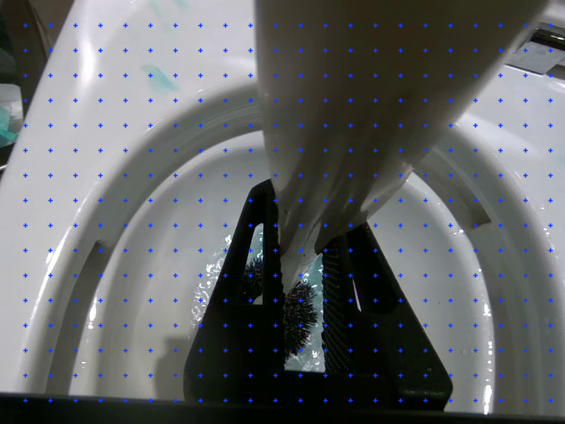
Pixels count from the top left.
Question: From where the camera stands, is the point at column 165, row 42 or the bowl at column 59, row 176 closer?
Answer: the bowl at column 59, row 176

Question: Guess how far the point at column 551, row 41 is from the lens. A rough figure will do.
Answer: 25 cm

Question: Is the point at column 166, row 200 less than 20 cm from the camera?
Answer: nope

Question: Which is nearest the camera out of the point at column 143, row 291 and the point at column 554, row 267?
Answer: the point at column 554, row 267

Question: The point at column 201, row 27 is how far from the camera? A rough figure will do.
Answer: 24 cm

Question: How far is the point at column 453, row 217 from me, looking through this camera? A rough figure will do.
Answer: 30 cm

